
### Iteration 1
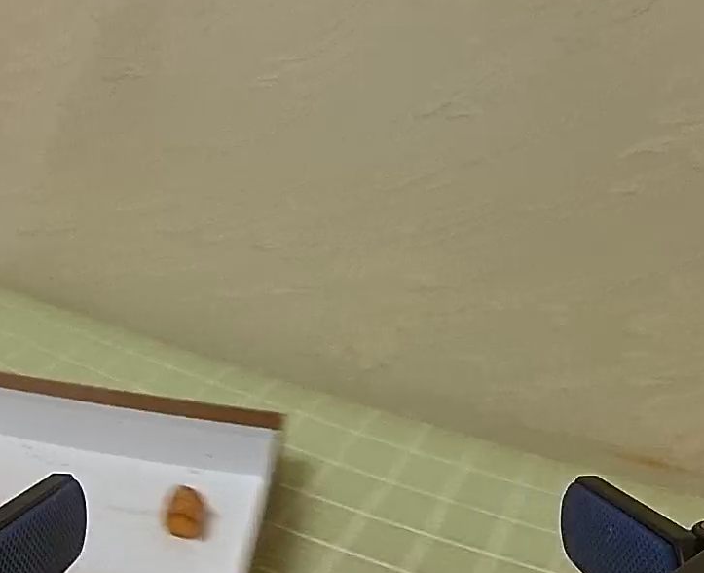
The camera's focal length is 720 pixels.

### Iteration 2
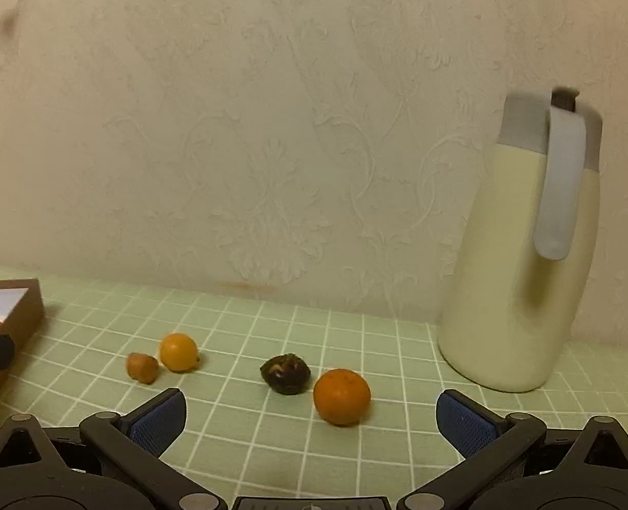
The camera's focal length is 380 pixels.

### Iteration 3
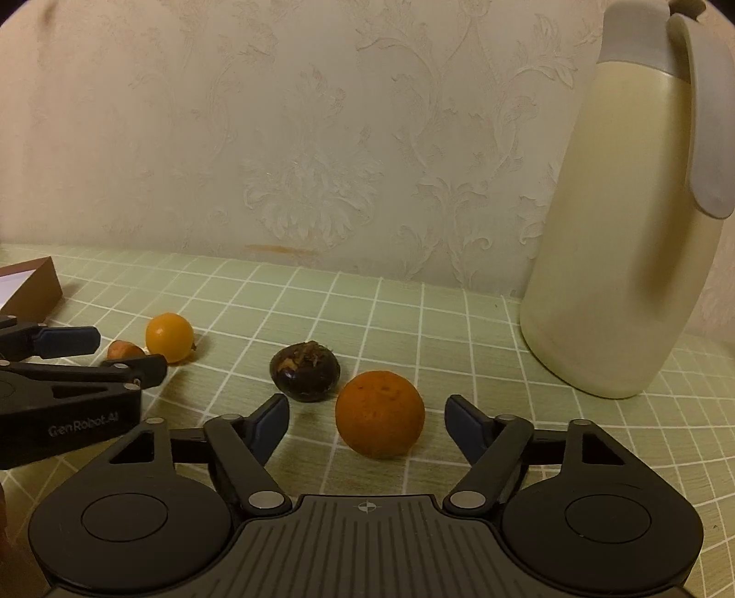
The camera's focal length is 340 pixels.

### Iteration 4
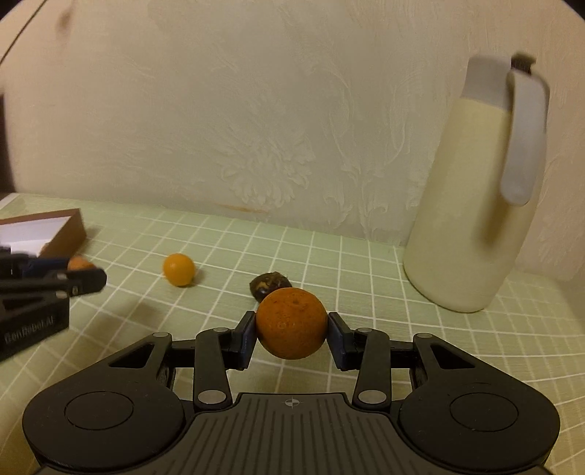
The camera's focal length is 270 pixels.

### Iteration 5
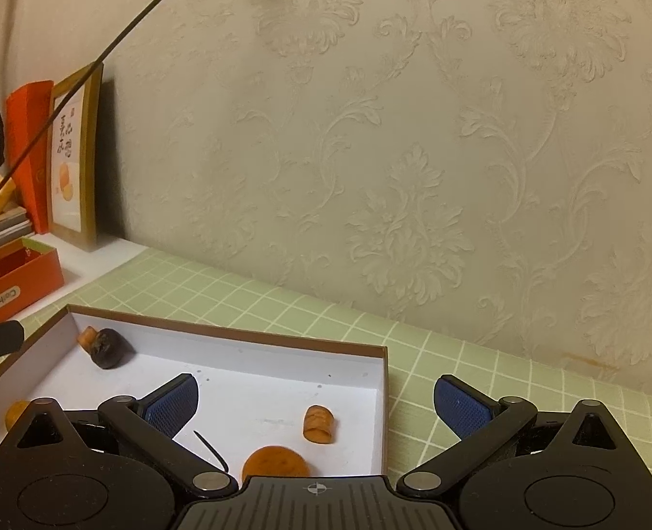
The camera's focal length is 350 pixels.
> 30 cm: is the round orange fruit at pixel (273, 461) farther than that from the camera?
no
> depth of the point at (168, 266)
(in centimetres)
approximately 48.6 cm
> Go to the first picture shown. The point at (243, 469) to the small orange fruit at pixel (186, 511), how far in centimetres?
approximately 6.4 cm
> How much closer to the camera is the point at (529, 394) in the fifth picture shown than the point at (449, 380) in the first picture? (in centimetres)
22.7 cm
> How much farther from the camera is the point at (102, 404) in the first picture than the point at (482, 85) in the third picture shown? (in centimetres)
19.1 cm
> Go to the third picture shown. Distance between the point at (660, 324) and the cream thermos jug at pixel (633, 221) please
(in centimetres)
approximately 6.8 cm
